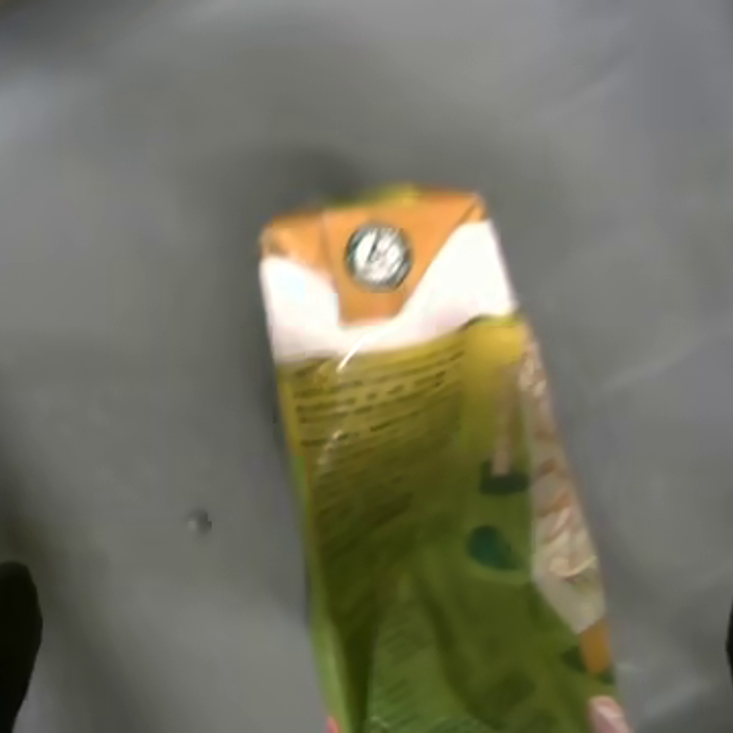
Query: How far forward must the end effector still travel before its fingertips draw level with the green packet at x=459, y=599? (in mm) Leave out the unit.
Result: 11
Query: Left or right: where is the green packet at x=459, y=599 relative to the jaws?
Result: right
